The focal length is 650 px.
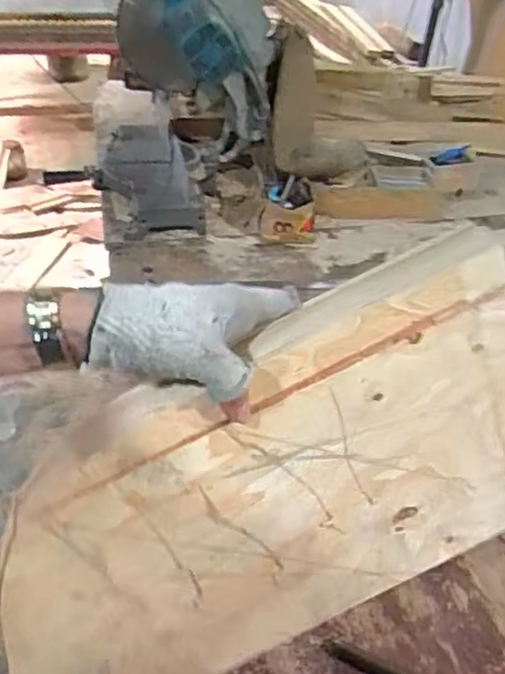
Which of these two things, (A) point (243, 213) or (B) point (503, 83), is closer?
(A) point (243, 213)

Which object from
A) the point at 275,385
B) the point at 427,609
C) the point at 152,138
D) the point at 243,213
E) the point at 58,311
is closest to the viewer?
the point at 58,311

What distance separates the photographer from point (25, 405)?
6.235 feet

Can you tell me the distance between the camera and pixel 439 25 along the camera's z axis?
7.850 ft

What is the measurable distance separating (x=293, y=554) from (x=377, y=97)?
125.1 centimetres

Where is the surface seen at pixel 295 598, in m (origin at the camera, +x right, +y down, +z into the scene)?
(0.038, 0.227, 0.556)

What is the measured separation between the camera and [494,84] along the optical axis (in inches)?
65.47

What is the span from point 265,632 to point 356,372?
0.270m

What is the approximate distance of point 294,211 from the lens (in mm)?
1204

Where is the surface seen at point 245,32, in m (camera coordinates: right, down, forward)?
(-0.012, -0.554, 1.225)

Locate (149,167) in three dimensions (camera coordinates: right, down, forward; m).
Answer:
(-0.207, -0.341, 1.354)

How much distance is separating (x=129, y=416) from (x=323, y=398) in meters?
0.136

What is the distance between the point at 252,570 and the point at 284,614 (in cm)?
6.9

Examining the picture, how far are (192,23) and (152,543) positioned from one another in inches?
38.17

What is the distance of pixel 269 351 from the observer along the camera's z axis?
1.453 ft

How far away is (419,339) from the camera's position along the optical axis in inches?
17.86

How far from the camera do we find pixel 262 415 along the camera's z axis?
1.503 feet

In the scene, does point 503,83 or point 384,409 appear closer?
point 384,409

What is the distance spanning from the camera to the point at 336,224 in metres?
1.318

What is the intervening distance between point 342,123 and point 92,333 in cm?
119.9

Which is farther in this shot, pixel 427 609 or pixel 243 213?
pixel 243 213

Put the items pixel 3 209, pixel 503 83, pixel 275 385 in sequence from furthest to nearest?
pixel 3 209
pixel 503 83
pixel 275 385

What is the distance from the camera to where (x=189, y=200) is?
1.258 metres
